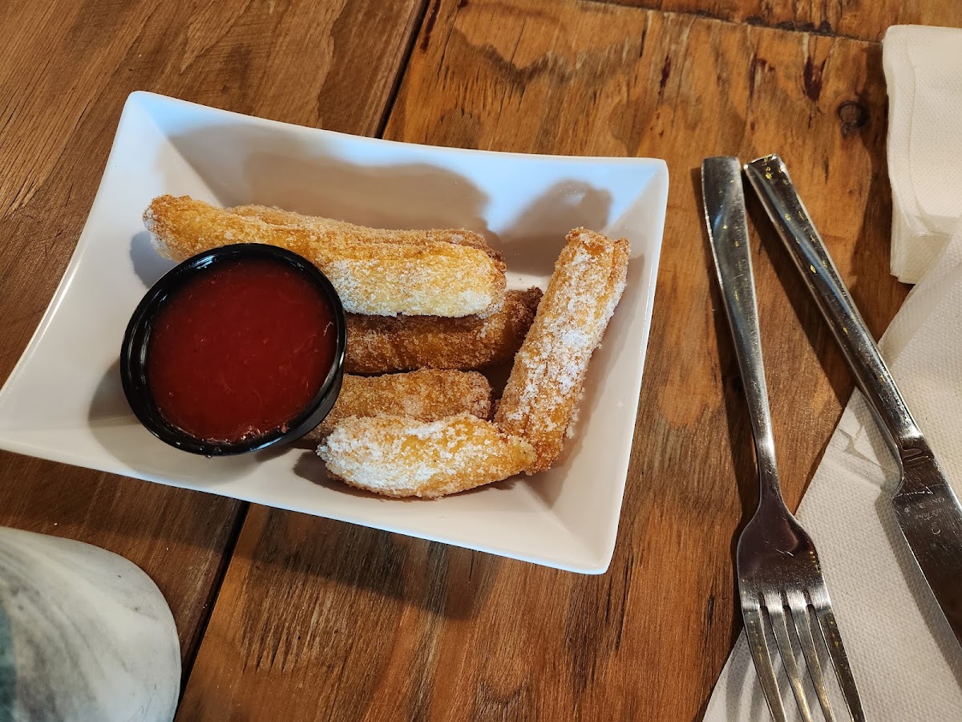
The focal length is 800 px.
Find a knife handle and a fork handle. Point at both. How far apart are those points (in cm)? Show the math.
Knife handle: pixel (834, 305), depth ≈ 27.3 cm
Fork handle: pixel (739, 303), depth ≈ 27.6 cm
Difference in the image plane ≈ 3.1 cm
Depth difference = 27.6 − 27.3 = 0.3 cm
Total distance = √(difference in the image plane² + depth difference²) = √(3.1² + 0.3²) = 3.1 cm
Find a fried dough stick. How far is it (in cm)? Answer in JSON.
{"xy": [348, 256], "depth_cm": 24.9}
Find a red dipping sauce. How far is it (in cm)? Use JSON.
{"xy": [240, 350], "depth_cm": 23.3}
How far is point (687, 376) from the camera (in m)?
0.28
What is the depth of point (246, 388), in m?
0.23
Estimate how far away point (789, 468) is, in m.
0.27
